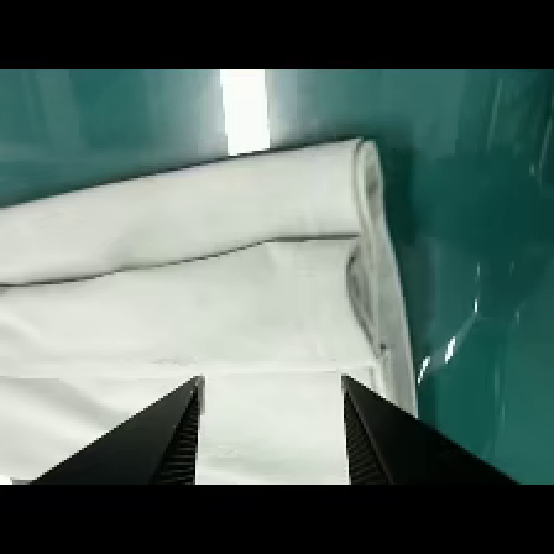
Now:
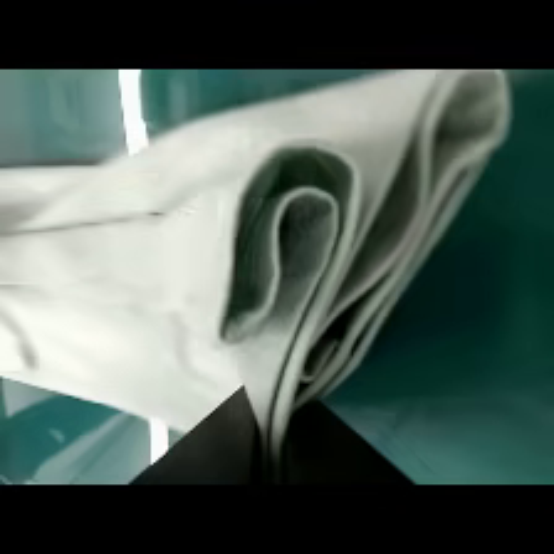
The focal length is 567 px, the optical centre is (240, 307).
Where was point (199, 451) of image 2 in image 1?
on the gripper
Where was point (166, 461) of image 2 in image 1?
on the gripper
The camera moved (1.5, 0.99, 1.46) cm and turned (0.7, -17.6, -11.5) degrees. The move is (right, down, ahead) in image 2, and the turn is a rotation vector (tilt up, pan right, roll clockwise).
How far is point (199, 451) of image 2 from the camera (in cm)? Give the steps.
Match in image 1: it moves with the camera, so can't triangulate
Depth ≈ 11.6 cm
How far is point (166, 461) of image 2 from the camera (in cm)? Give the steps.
Match in image 1: it moves with the camera, so can't triangulate
Depth ≈ 11.2 cm
